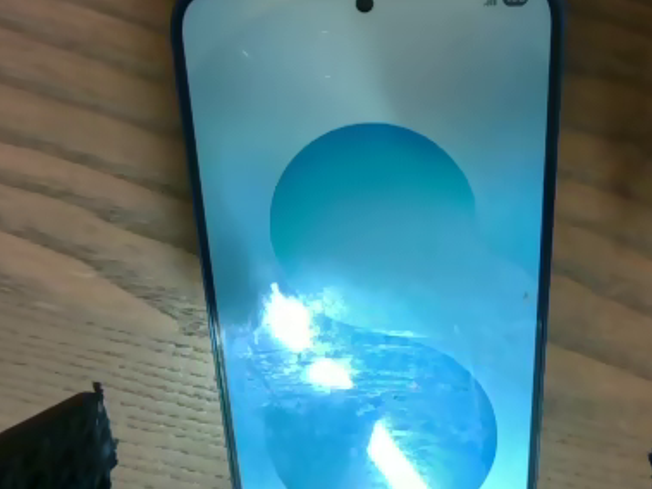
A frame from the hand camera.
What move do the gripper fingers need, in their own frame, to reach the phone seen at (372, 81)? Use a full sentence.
To bring the fingertips to the phone, the gripper must move 3 millimetres left, 51 millimetres up and 40 millimetres forward.
